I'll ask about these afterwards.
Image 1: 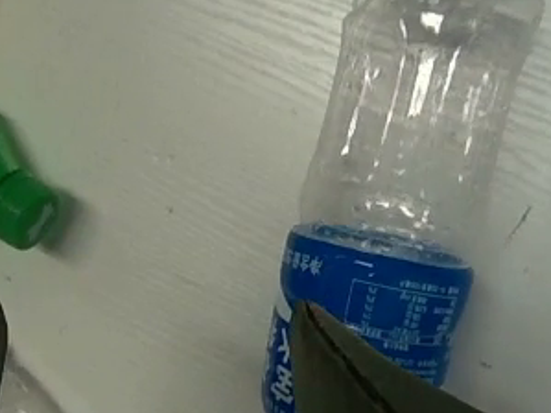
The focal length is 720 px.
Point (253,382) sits 31 cm from the camera.
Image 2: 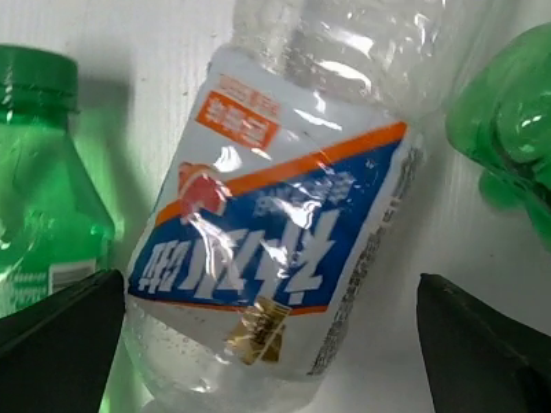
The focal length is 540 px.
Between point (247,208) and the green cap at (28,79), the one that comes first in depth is point (247,208).
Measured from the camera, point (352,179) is 13 cm away.
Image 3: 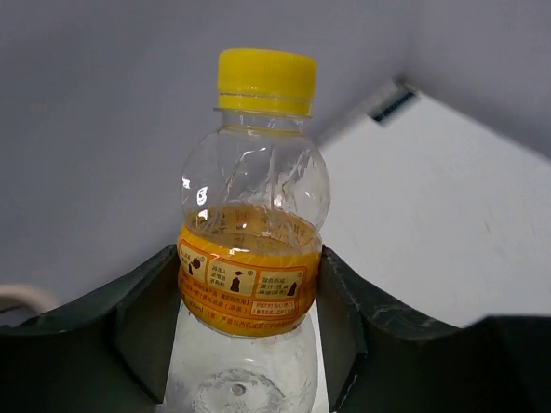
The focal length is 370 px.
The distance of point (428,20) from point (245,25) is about 38 cm.
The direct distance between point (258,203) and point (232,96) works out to 4 cm.
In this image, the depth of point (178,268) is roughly 13 cm.
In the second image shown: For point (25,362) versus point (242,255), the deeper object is point (242,255).
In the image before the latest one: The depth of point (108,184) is 21 cm.
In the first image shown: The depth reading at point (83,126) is 33 cm.
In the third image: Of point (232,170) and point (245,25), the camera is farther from point (245,25).
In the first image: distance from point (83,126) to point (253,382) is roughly 14 cm
